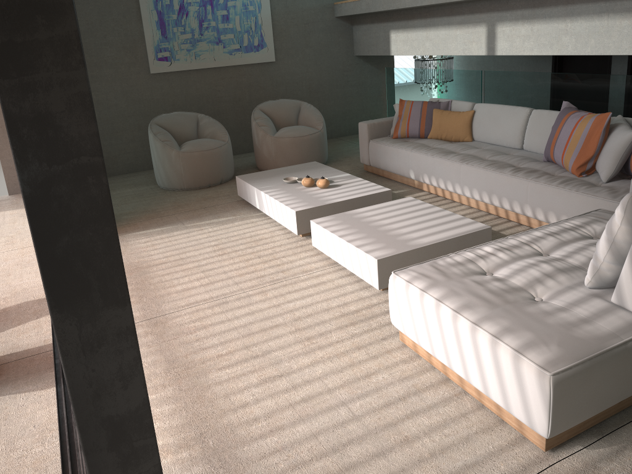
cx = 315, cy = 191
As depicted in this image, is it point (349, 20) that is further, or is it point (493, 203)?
point (349, 20)

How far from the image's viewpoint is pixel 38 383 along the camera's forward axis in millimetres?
2744

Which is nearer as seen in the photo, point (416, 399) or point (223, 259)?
point (416, 399)

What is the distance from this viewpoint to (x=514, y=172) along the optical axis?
426 centimetres

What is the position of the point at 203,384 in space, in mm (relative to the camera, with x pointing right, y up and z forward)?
(-537, -920, 2601)

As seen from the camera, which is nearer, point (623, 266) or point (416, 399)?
point (623, 266)

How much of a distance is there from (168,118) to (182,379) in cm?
426

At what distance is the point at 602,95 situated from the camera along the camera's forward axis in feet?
17.3

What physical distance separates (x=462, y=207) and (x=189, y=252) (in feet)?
7.78

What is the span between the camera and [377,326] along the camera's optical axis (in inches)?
118

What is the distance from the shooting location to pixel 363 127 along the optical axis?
604 cm

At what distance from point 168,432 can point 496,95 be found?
548 cm

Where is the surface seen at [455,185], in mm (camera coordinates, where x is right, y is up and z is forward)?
(1231, 51, 4822)

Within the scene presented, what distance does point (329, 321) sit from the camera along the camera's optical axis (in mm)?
3070

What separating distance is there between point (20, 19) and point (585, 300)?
2302 millimetres

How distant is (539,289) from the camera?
2.45 m

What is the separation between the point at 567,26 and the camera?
490 cm

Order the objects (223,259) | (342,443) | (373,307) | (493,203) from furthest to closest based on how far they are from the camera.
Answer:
(493,203)
(223,259)
(373,307)
(342,443)

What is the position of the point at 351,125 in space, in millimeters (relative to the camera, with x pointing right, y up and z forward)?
(551, 1019, 8468)

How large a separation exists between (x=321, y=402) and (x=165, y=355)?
3.07 feet

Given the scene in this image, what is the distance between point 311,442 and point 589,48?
4.17 metres

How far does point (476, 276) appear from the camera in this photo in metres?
2.59

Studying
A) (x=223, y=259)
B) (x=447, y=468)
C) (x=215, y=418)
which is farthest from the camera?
(x=223, y=259)
